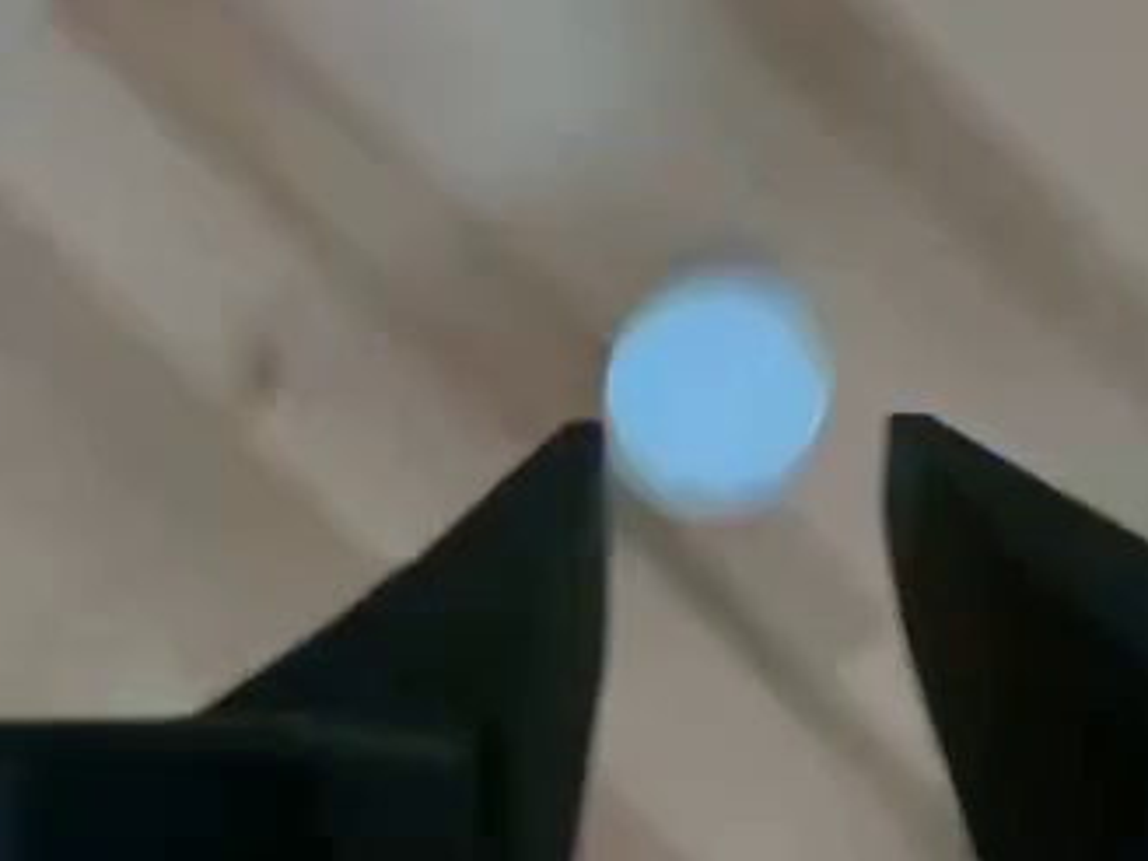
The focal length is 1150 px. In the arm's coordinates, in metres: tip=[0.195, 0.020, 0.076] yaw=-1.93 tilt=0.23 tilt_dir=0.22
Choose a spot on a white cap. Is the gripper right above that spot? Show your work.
White cap: at (719, 365)
Going straight down, the gripper lands at: (779, 386)
Offset right in the image ≈ -0.007 m
Offset up in the image ≈ 0.003 m
Image right, in the arm's axes = (cos(yaw), sin(yaw)) = (cos(-1.93), sin(-1.93)) = (-0.352, -0.936)
Image up, in the arm's axes = (-sin(yaw), cos(yaw)) = (0.936, -0.352)
Move = offset right × image right + offset up × image up = -0.007 × (-0.352, -0.936) + 0.003 × (0.936, -0.352) = (0.005, 0.005) m
New position = tip + move = (0.195, 0.020) + (0.005, 0.005) = (0.200, 0.025) m
Distance to move = √(0.005² + 0.005²) = 0.007 m
Lined up (within 0.02 m)? 0.007 < 0.02, so yes
